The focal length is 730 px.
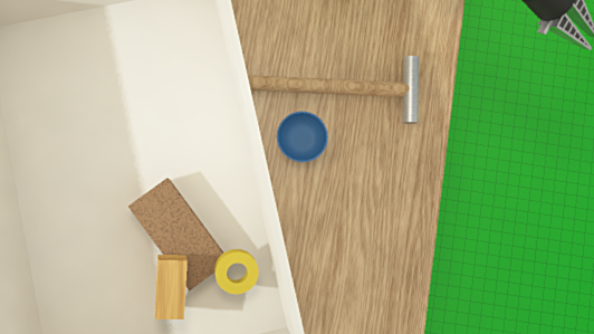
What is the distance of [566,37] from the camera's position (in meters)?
1.095

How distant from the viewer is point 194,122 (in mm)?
1197

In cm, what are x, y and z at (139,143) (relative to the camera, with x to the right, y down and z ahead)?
(-25.7, -3.8, 118.6)

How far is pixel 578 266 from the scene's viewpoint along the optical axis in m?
2.108

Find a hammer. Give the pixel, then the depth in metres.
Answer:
(353,87), 1.201 metres

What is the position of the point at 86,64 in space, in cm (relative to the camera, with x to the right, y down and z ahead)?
(-34.6, -16.9, 119.1)

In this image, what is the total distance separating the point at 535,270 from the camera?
209.7cm

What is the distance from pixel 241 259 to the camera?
1.114 meters

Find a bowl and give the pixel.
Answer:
(302, 136)

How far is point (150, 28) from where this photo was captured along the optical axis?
3.953 feet

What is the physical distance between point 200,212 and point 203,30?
30.2cm

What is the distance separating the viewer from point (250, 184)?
1195mm

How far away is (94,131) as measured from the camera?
1.182 metres
